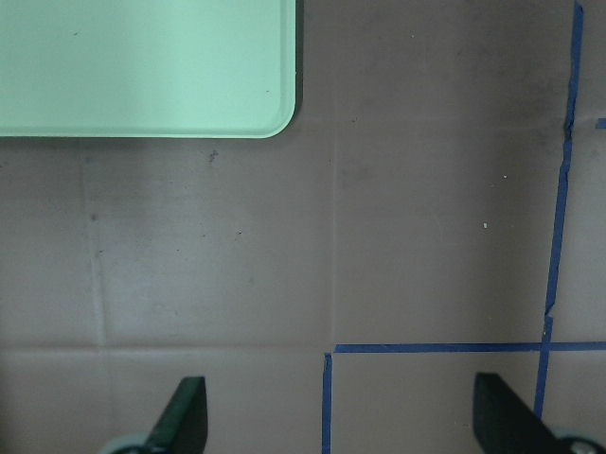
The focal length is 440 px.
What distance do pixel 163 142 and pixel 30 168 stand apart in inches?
5.35

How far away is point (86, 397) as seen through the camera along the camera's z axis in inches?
19.01

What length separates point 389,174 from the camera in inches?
17.28

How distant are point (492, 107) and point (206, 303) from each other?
1.144ft

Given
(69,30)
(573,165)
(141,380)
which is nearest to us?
(69,30)

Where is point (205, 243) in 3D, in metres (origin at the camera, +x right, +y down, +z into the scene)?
(-0.101, 0.015, 0.451)

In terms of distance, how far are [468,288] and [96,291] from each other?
390 mm

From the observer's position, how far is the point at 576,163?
1.433 feet

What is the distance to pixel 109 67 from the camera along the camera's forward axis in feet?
1.36

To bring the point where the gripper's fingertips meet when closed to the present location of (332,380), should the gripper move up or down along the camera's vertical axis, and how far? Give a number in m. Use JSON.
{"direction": "down", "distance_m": 0.109}

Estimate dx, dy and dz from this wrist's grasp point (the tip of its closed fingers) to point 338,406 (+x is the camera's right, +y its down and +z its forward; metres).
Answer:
(0.026, 0.139, 0.327)

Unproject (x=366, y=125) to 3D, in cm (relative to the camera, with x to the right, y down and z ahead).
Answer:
(6.1, -10.1, 43.0)

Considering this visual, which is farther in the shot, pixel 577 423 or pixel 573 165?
pixel 577 423

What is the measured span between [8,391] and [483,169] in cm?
56.0

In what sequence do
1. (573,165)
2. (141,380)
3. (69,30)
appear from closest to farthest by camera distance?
(69,30), (573,165), (141,380)

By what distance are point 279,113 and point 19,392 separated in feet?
1.36

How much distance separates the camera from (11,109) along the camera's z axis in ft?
1.39

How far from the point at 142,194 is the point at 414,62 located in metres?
0.29

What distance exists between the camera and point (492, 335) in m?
0.47

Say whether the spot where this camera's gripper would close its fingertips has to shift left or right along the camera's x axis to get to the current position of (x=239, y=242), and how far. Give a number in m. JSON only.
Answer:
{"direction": "left", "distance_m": 0.079}

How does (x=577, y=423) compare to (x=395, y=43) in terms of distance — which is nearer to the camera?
(x=395, y=43)

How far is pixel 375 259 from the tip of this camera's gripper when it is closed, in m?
0.30

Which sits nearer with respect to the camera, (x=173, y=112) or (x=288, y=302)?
(x=173, y=112)

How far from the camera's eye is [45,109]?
42.3 cm

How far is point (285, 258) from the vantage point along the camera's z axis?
45.4 centimetres

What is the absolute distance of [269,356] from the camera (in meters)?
0.47

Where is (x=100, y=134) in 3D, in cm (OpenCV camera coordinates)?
(-19.8, -9.2, 42.8)
